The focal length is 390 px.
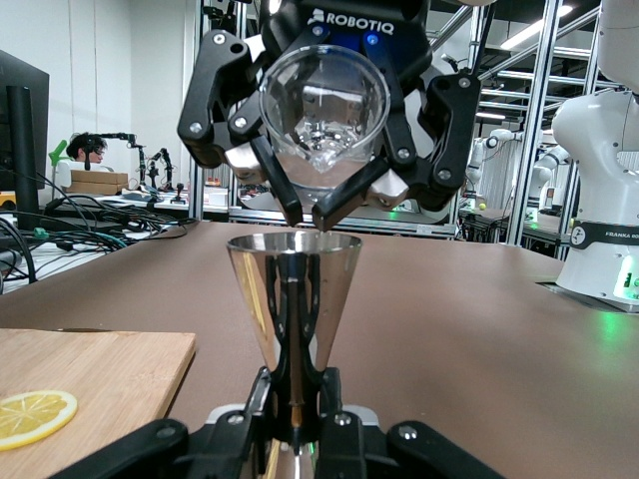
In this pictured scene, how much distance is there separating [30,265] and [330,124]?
62.8 centimetres

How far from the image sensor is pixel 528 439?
30.7 centimetres

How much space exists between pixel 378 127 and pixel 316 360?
0.343 ft

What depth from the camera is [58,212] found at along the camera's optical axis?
1049 millimetres

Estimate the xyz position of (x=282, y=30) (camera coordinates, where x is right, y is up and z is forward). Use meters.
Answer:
(-0.022, 0.115, 0.206)

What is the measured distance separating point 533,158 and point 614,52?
0.97m

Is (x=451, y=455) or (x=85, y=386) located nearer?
(x=451, y=455)

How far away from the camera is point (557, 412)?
349 millimetres

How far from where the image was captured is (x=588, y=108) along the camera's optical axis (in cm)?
73.4

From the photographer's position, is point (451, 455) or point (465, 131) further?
point (465, 131)

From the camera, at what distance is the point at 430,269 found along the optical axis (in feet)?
3.03

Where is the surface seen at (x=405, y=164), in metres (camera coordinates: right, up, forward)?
(0.040, 0.038, 0.186)

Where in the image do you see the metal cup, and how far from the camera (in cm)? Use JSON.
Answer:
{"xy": [292, 289], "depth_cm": 11.7}

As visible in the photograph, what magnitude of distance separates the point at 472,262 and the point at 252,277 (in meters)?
1.04

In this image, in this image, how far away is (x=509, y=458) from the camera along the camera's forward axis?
11.14 inches

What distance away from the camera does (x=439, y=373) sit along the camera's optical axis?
0.41 meters

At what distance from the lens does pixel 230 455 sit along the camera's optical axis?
0.10 m

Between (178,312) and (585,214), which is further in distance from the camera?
(585,214)
